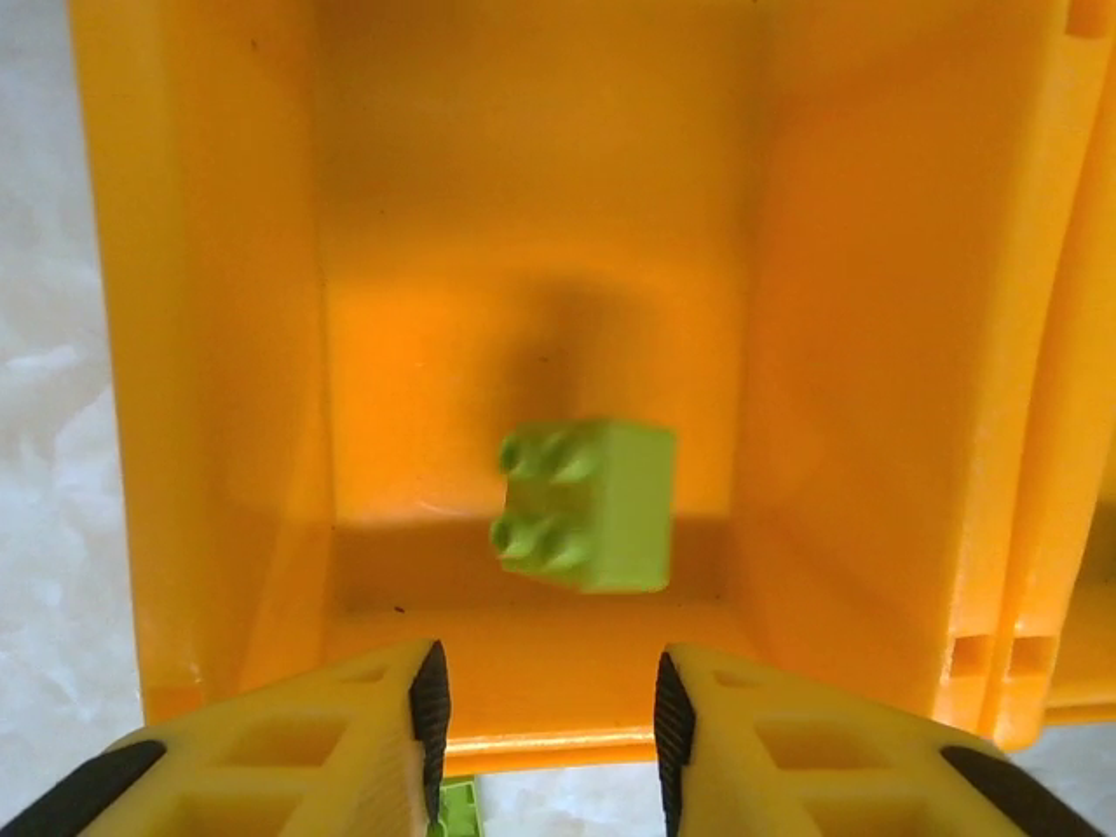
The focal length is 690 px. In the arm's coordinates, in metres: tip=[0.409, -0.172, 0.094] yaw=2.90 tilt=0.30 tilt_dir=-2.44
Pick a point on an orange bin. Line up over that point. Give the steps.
Orange bin: at (799, 234)
Where the gripper would land: (506, 534)
Gap right in the image: about 0.062 m
Gap up in the image: about 0.063 m
Image right, in the arm's axes = (cos(yaw), sin(yaw)) = (cos(2.90), sin(2.90)) = (-0.971, 0.239)
Image up, in the arm's axes = (-sin(yaw), cos(yaw)) = (-0.239, -0.971)
Move = gap right * image right + gap up * image up = 0.062 * (-0.971, 0.239) + 0.063 * (-0.239, -0.971) = (-0.075, -0.046) m
New position = tip + move = (0.409, -0.172) + (-0.075, -0.046) = (0.334, -0.218) m
Length of the move = sqrt((-0.075)^2 + (-0.046)^2) = 0.088 m
Lined up already (within 0.02 m)? 0.088 >= 0.02, so no
